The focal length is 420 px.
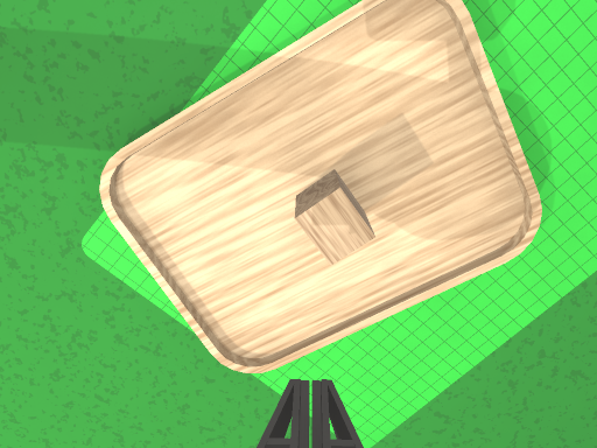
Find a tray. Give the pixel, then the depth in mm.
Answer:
(301, 124), 259 mm

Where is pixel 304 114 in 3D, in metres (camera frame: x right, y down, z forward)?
(0.004, -0.067, 0.257)

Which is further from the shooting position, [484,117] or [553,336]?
[553,336]

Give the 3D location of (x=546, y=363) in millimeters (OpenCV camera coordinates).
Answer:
(189, 106, 321)

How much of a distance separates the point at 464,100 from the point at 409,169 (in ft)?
0.168

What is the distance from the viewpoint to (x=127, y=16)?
0.243 m

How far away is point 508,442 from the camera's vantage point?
13.69 inches

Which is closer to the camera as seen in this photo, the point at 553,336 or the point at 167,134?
the point at 167,134

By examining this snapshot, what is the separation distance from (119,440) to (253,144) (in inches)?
10.86

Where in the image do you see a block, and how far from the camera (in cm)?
(332,217), 23.1 cm

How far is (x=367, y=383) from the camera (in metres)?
0.328

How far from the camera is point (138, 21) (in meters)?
0.243

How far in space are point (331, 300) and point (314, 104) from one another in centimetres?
13.6

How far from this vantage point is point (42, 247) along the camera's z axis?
293 millimetres

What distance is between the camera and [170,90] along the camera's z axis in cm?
25.6

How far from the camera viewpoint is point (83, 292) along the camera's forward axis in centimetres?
30.4

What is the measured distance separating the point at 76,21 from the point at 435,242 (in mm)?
260

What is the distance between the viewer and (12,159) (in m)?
0.272
